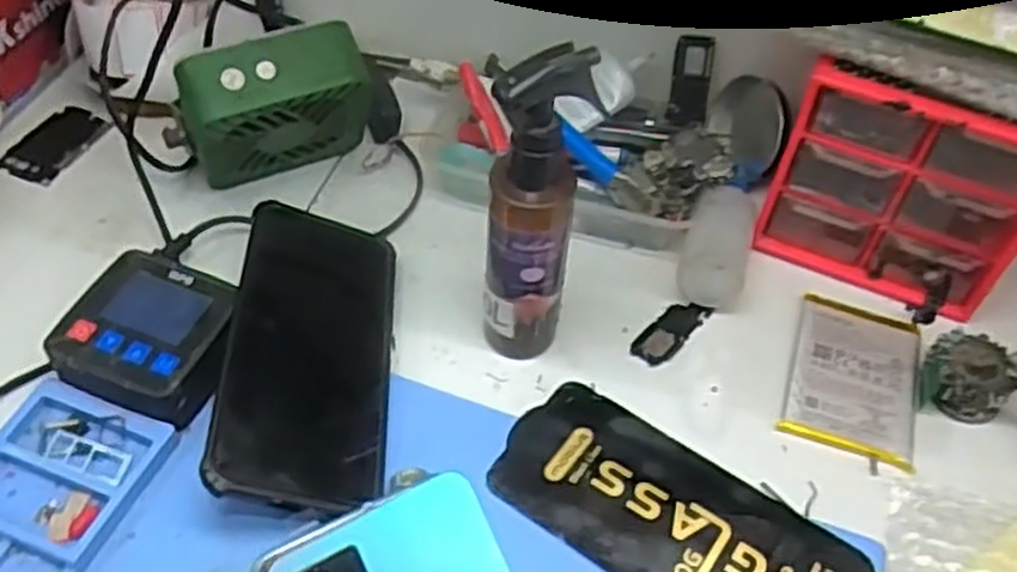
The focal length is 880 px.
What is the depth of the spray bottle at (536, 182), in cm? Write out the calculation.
Edge pixels: (552, 47), (538, 356)
Real size ≈ 13.9 cm
Size in the image = √((552 - 538)² + (356 - 47)²) = 309 px
Depth = focal length · real size / size in the image = 880 · 13.9 / 309 = 39.6 cm
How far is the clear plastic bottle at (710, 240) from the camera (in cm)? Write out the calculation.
Edge pixels: (726, 185), (704, 307)
Real size ≈ 6.8 cm
Size in the image = √((726 - 704)² + (307 - 185)²) = 124 px
Depth = focal length · real size / size in the image = 880 · 6.8 / 124 = 48.3 cm
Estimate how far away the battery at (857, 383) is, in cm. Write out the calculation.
Edge pixels: (872, 312), (843, 450)
Real size ≈ 7.3 cm
Size in the image = √((872 - 843)² + (450 - 312)²) = 141 px
Depth = focal length · real size / size in the image = 880 · 7.3 / 141 = 45.6 cm
